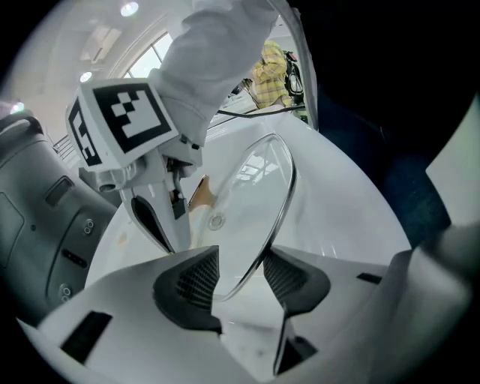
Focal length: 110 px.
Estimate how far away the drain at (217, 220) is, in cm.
33.6
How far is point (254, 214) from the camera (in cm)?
28.0
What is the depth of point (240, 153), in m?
0.35
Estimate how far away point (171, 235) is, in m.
0.12
